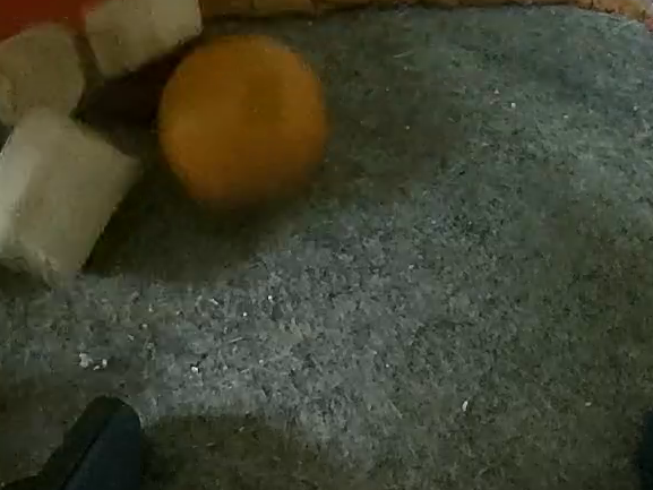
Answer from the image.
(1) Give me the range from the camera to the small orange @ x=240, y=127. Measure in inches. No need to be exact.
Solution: Looks like 5 inches.
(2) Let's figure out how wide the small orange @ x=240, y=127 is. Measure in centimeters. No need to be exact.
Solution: roughly 3 centimeters
